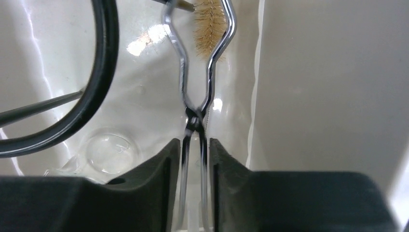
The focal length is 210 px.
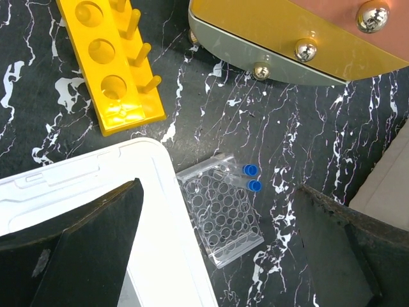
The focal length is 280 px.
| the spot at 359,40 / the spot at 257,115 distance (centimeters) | 18.2 |
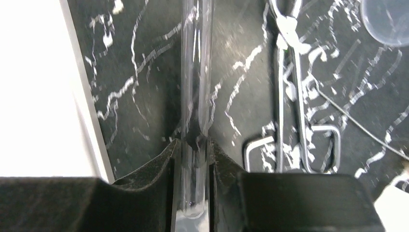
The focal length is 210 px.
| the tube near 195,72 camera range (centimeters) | 14.2 |
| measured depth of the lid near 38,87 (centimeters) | 12.8 |
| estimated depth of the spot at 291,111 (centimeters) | 15.6 |
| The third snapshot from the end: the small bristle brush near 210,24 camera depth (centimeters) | 16.2 |
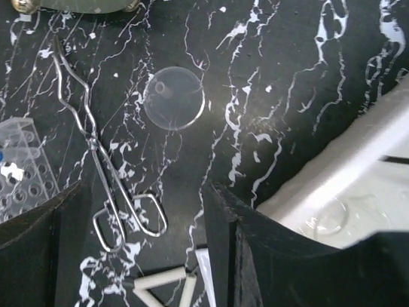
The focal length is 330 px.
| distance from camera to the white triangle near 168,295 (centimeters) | 34.8 |
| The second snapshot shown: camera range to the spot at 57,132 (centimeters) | 31.9 |
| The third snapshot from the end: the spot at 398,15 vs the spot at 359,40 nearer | spot at 398,15 |
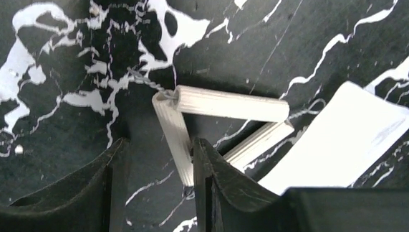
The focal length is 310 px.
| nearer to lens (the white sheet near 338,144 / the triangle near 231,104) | triangle |
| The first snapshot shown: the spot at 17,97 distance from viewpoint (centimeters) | 17.8 |
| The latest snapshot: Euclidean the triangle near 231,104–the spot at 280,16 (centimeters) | 4.2 |
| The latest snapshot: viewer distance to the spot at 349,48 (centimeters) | 14.3 |
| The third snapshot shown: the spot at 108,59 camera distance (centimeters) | 13.9 |
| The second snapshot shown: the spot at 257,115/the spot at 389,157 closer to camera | spot at 257,115 |
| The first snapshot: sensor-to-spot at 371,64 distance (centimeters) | 6.4 |
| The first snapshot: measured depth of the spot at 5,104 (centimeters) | 17.9 |
